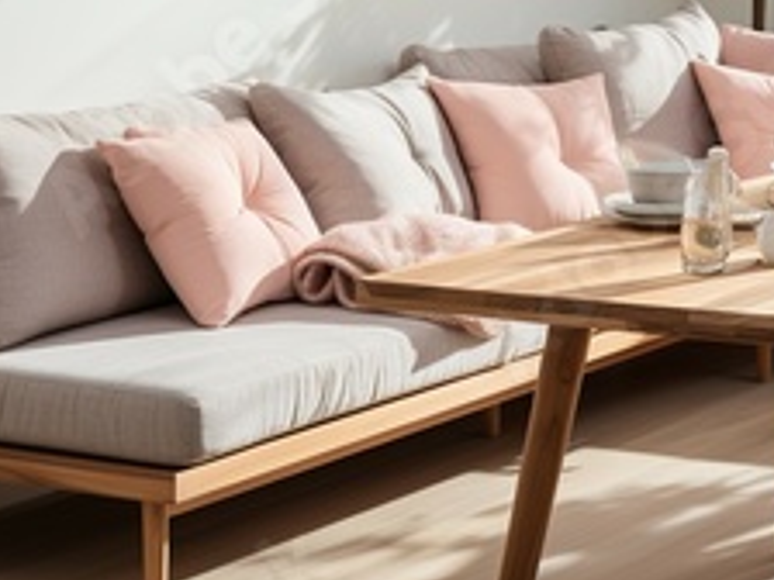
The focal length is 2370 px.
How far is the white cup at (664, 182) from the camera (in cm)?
369.5
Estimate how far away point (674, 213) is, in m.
3.65
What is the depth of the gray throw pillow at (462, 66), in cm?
591.4
